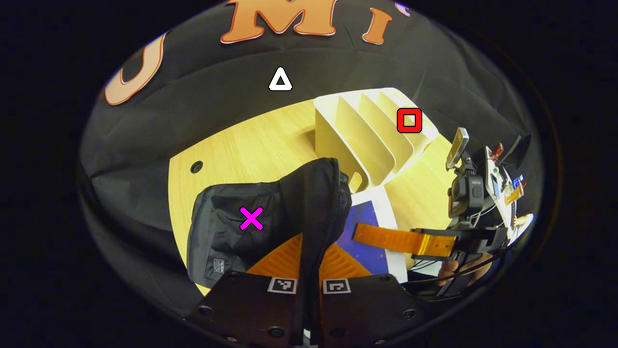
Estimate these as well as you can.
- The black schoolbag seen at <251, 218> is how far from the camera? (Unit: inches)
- 11.2 inches from the camera.
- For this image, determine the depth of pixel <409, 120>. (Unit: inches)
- The depth is 13.4 inches.
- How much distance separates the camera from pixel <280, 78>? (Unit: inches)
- It's roughly 15.8 inches from the lens.
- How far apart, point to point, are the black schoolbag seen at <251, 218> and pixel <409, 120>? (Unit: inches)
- About 19.3 inches.
